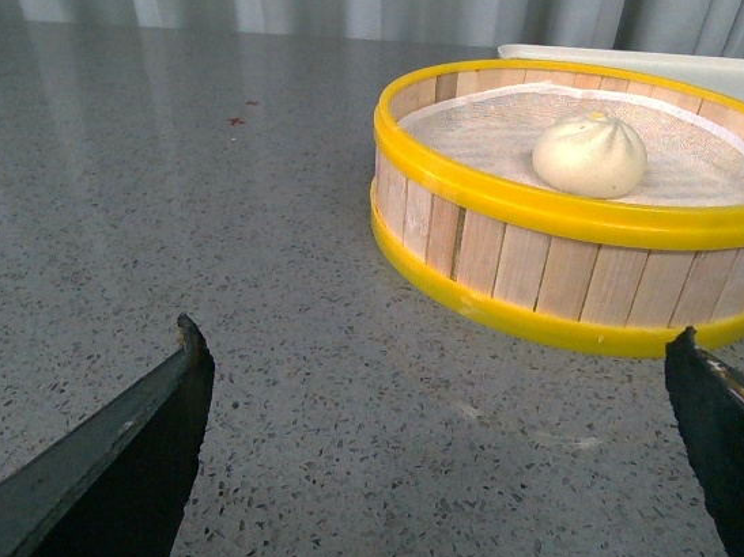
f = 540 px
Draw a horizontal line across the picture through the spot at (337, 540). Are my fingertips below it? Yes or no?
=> no
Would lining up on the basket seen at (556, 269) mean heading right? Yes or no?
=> yes
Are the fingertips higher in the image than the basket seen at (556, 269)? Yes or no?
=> no
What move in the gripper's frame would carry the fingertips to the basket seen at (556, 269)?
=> 5.6 cm to the right, then 4.2 cm down, then 9.6 cm forward
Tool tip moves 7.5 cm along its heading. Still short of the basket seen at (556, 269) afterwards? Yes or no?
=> yes
